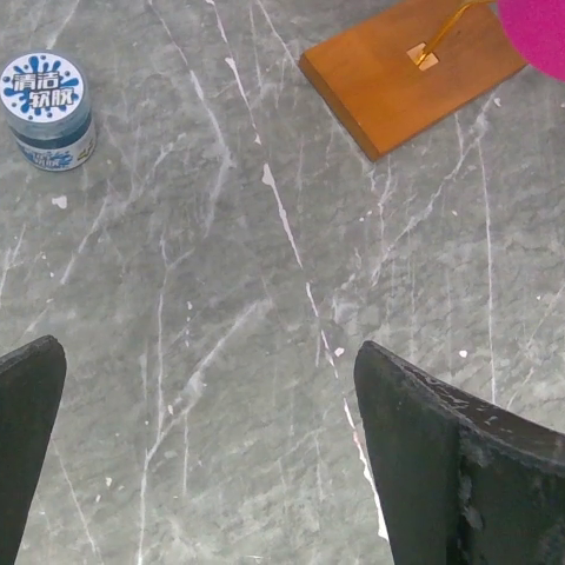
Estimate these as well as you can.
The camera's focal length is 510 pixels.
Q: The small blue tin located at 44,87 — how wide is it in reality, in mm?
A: Probably around 60 mm.
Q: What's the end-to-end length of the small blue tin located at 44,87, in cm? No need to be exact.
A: That's around 9 cm.
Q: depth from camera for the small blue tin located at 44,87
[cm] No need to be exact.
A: Close to 36 cm.
